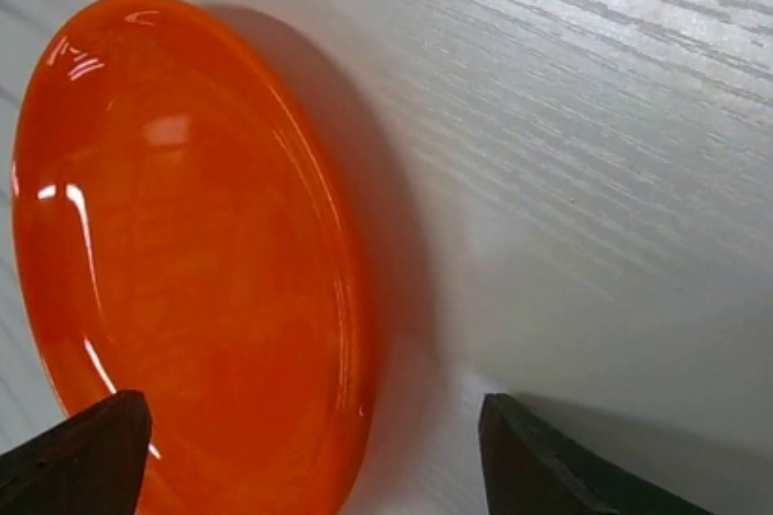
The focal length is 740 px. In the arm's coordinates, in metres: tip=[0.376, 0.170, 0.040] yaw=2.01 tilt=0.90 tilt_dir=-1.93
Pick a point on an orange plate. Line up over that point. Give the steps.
Orange plate: pixel (193, 263)
Going straight down, the gripper lands at: (347, 394)
Offset right in the picture ≈ -0.061 m
Offset up in the picture ≈ 0.019 m
Picture right, in the arm's axes = (cos(yaw), sin(yaw)) = (cos(2.01), sin(2.01)) = (-0.425, 0.905)
Picture up, in the arm's axes = (-sin(yaw), cos(yaw)) = (-0.905, -0.425)
Move = offset right * picture right + offset up * picture up = -0.061 * (-0.425, 0.905) + 0.019 * (-0.905, -0.425) = (0.009, -0.063) m
Target = tip + move = (0.376, 0.170) + (0.009, -0.063) = (0.385, 0.107) m
Length of the move = sqrt(0.009^2 + (-0.063)^2) = 0.064 m
Lined up to begin with (within 0.02 m)? 0.064 >= 0.02, so no
